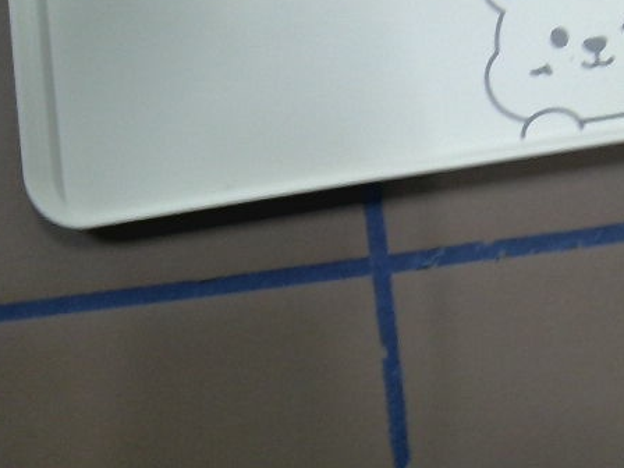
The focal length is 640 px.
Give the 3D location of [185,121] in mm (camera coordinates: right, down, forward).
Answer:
(-68, -60, 358)

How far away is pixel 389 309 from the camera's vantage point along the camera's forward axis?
327 mm

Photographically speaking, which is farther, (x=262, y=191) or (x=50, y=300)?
(x=50, y=300)

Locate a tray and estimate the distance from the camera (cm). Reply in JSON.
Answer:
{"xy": [265, 74], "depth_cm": 35.3}

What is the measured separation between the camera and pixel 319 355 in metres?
0.33

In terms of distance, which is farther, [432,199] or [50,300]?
[50,300]

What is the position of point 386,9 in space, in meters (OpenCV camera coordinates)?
(0.040, -0.119, 0.345)

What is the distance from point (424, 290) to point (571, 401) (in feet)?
0.30

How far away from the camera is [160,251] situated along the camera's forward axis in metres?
0.35

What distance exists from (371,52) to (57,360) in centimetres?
23.6

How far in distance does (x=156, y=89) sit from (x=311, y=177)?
0.10 meters

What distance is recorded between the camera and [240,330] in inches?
13.40

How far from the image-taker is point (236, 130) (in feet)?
1.16

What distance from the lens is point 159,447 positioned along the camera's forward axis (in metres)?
0.34

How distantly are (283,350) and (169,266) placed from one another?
0.08 metres

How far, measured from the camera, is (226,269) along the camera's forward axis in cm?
34.6

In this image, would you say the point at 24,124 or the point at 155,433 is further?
the point at 24,124

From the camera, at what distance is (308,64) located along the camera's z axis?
1.146ft
